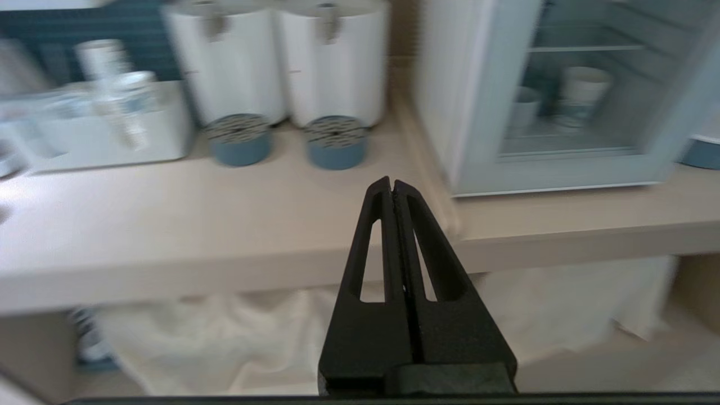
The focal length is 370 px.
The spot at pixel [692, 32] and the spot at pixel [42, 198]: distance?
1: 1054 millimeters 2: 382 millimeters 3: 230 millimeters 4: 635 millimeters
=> 1: 1054 millimeters
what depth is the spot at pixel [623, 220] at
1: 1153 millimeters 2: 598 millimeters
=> 2: 598 millimeters
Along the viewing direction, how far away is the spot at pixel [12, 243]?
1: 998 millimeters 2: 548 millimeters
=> 2: 548 millimeters
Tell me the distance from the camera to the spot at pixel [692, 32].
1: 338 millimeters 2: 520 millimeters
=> 2: 520 millimeters
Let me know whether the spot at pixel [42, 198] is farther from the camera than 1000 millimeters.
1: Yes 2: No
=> 2: No
